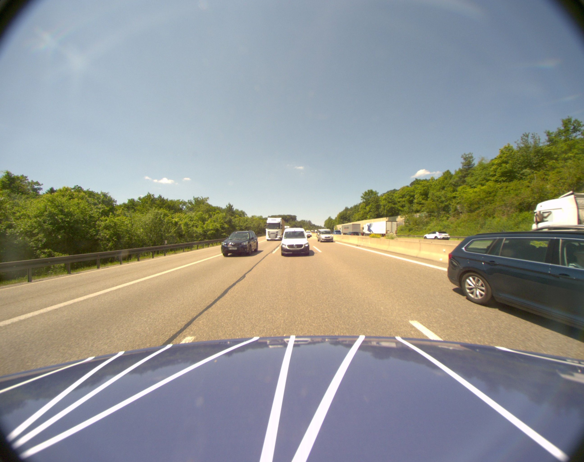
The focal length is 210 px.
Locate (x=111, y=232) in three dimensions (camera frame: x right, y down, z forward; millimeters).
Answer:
(-14682, -79, 16570)

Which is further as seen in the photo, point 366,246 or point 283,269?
point 366,246

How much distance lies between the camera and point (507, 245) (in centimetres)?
356

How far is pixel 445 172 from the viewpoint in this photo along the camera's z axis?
5478cm

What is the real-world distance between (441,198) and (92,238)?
204 feet

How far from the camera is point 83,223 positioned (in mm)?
17085

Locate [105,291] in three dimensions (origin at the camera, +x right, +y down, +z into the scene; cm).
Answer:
(-578, 178, 632)

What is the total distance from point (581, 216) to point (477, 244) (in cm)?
1640

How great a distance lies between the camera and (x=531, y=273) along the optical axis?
3.01 meters

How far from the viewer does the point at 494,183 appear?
3783 cm

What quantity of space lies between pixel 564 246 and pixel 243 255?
571 inches

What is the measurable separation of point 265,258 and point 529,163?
53081 mm

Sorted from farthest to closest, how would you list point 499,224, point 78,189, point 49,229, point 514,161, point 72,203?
point 78,189, point 514,161, point 499,224, point 72,203, point 49,229

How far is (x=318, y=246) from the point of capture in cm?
2134

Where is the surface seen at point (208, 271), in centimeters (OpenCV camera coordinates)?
(-372, 168, 903)

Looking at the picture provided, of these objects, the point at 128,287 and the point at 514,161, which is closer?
the point at 128,287

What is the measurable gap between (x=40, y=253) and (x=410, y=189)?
8134 cm

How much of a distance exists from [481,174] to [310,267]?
54.1 meters

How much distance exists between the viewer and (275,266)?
9.90m

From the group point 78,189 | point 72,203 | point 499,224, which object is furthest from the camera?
point 78,189

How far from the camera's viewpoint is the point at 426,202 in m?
54.5

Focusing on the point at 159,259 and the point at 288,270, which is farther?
the point at 159,259

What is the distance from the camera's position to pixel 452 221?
45.0m
